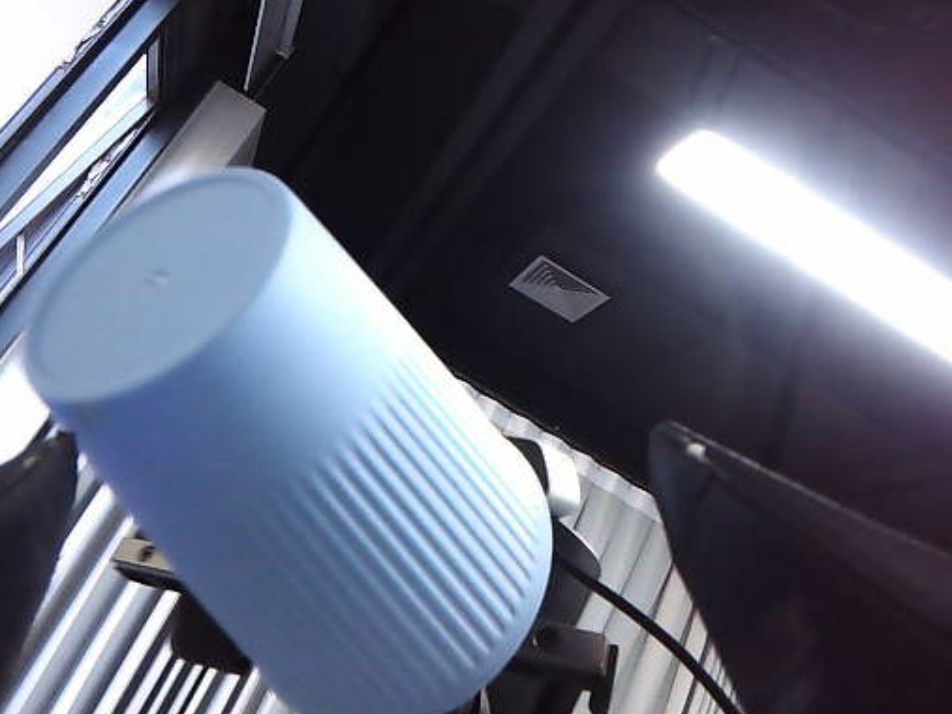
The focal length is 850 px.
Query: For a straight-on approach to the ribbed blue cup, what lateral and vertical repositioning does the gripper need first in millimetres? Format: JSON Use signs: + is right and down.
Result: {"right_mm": -6, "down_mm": 3}
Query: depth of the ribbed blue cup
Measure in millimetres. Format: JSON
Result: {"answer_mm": 130}
